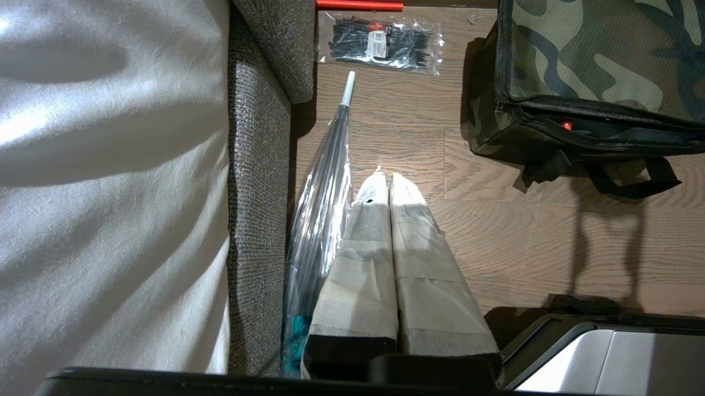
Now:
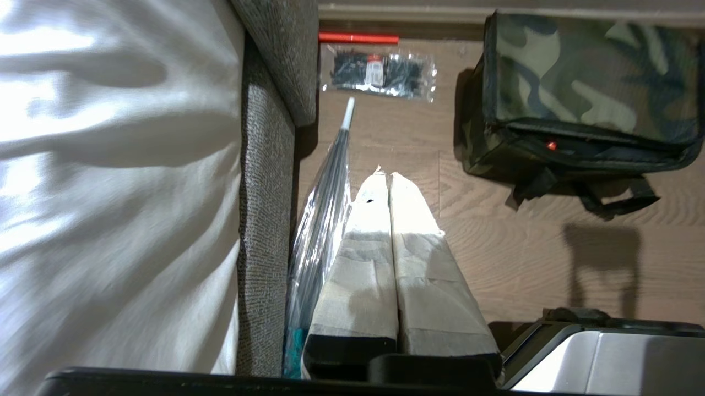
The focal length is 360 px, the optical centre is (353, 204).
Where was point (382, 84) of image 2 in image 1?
[385, 56]
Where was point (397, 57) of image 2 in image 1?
[402, 26]
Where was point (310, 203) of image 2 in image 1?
[309, 185]
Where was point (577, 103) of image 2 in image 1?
[598, 79]
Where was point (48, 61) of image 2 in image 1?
out of view
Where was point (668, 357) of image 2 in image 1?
[684, 357]
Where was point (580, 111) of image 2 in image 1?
[601, 89]
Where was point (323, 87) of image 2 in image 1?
[321, 59]
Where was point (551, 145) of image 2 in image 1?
[566, 125]
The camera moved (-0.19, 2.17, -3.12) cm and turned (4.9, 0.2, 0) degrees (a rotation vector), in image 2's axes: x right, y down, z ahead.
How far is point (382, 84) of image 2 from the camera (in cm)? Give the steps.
Match in image 1: (385, 56)
Lens distortion: small
With the camera's turn undone = (385, 56) rotated by (-4.9, -0.2, 0) degrees = (383, 91)
Parallax in y = 91 - 84 = 7 px, too small to triangulate
Depth: about 71.9 cm
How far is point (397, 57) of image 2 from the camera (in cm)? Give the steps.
Match in image 1: (402, 26)
Lens distortion: small
With the camera's turn undone = (402, 26) rotated by (-4.9, -0.2, 0) degrees = (399, 63)
Parallax in y = 63 - 57 = 6 px, too small to triangulate
Depth: about 72.8 cm
